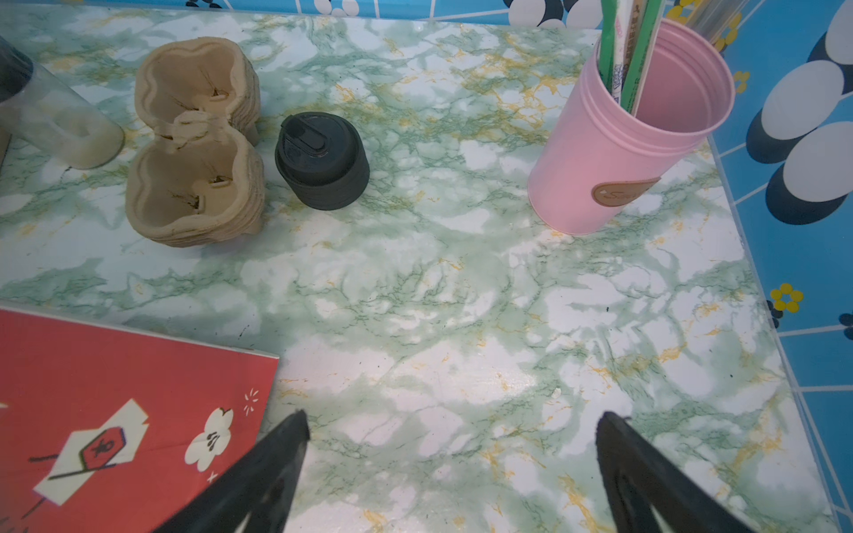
If this image were shown on a transparent display and viewed from its front, is the black sip lid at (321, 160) to the left or right of the brown cup carrier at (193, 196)? right
Once the photo is flipped top to bottom, which side of the frame holds the brown cup carrier, left or right? left
